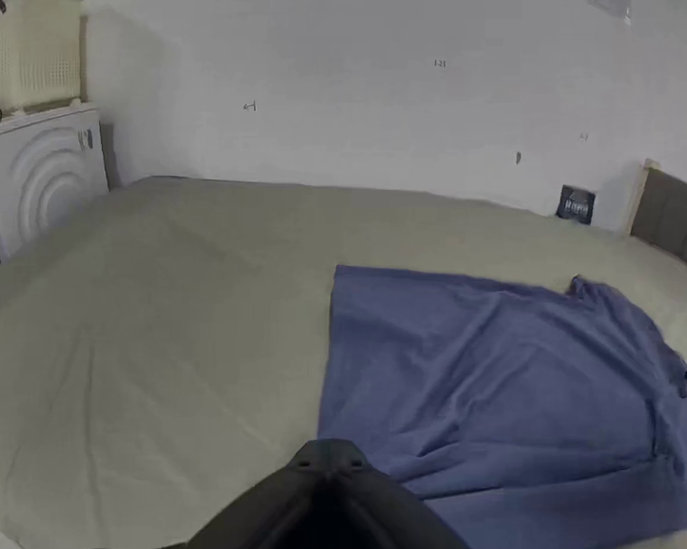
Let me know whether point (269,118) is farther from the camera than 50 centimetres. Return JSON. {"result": true}
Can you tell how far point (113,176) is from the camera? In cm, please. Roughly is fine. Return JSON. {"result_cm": 120}
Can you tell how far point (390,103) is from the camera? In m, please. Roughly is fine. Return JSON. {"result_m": 1.04}
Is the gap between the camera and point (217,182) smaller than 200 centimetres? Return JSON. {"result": true}
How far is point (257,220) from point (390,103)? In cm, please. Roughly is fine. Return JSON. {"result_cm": 65}
